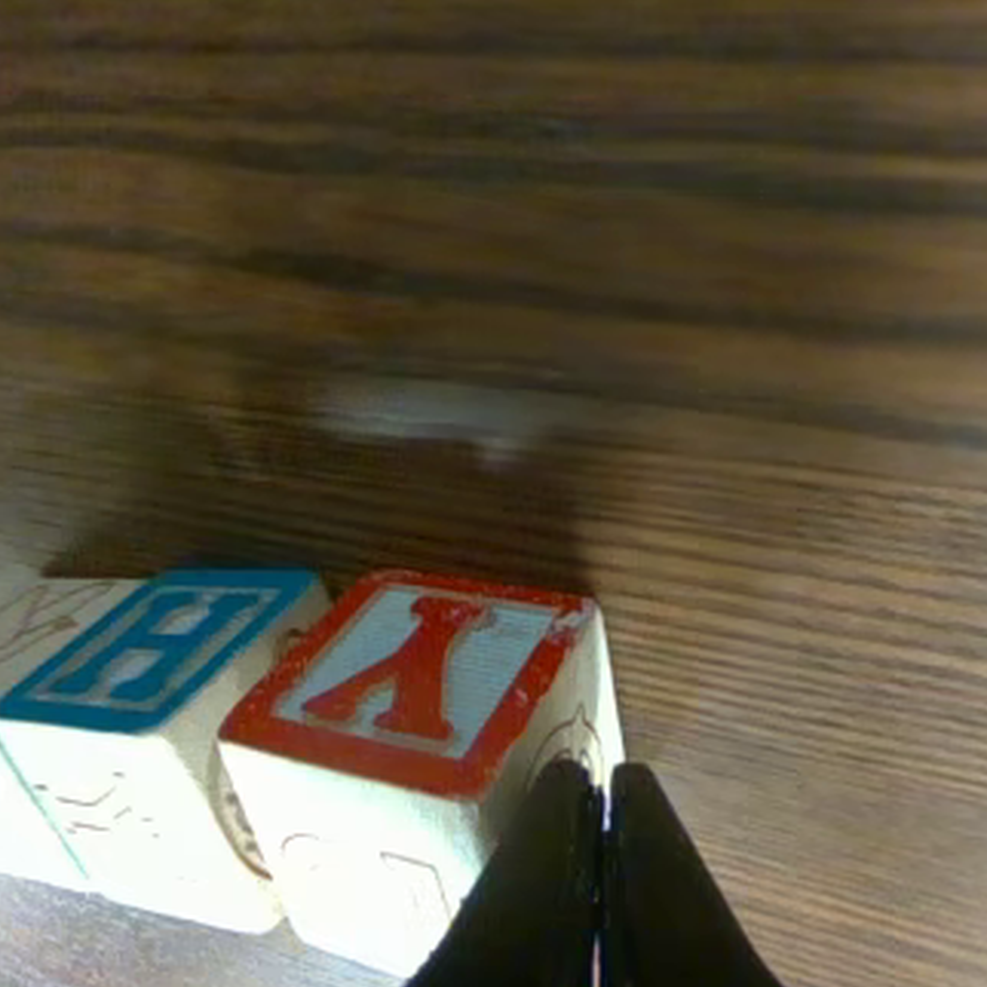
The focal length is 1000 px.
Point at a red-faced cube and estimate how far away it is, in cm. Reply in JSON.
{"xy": [439, 685], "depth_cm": 9.8}
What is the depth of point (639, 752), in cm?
11.8
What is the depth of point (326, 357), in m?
0.108
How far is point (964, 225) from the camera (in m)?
0.076
